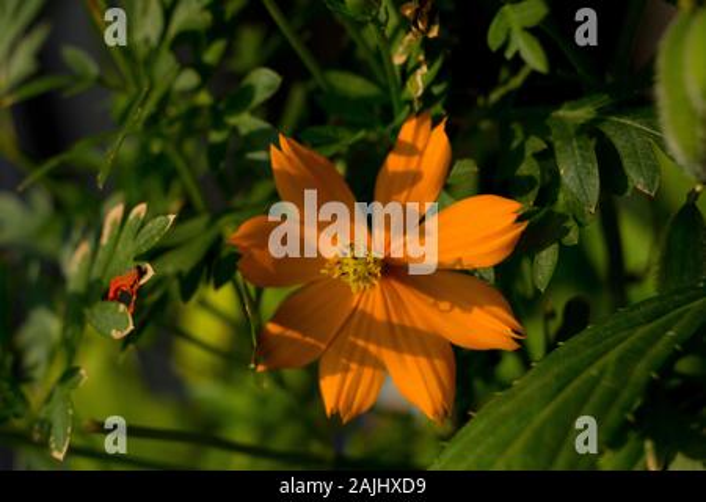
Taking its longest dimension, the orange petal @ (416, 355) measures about 1.1 inches.
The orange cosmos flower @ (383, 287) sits 11.6 inches from the camera.
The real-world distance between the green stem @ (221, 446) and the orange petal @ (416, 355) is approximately 2.6 inches.
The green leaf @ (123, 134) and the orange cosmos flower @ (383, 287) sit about 2.3 inches from each other.
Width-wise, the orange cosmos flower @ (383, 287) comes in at 2.3 inches.
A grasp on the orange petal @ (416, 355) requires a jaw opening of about 0.5 inches.
